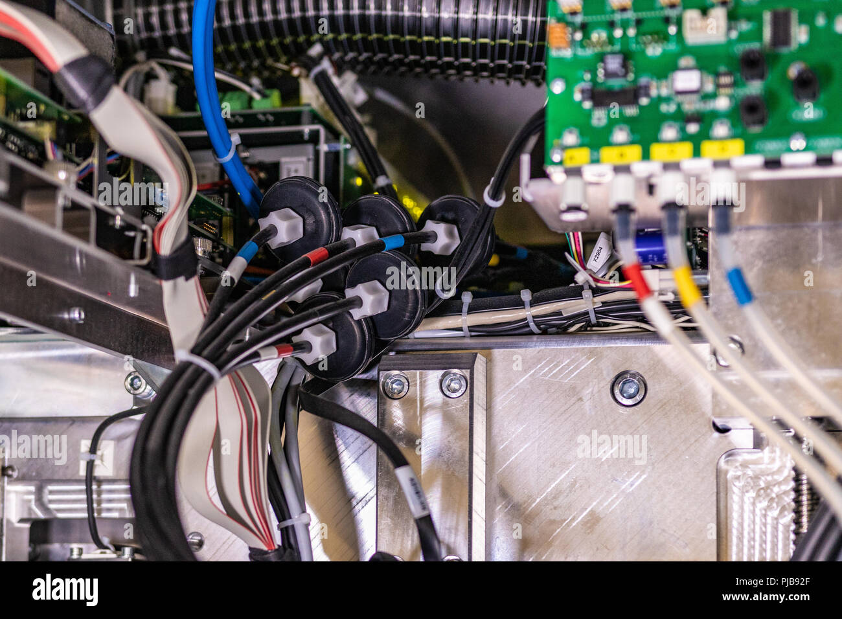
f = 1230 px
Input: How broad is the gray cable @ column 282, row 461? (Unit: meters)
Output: 0.005 m.
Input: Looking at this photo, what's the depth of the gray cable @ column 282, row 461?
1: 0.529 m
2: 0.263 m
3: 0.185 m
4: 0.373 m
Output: 1: 0.529 m
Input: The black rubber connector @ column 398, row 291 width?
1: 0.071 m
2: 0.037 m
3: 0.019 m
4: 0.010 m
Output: 2: 0.037 m
